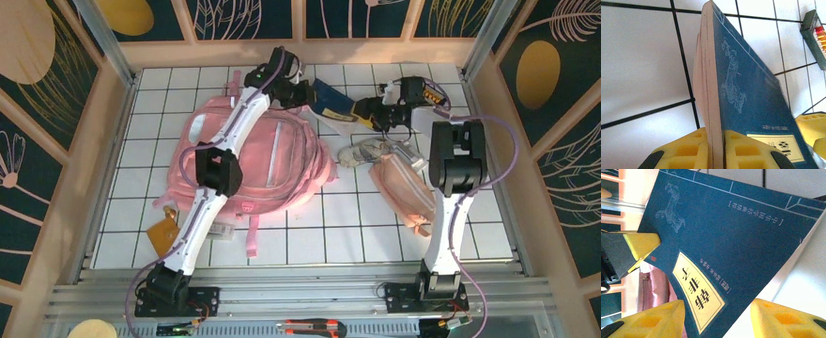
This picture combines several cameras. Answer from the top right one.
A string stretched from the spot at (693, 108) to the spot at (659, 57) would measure 6.6 cm.
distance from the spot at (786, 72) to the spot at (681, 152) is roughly 26.4 cm
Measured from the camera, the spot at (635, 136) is 12.4 cm away.
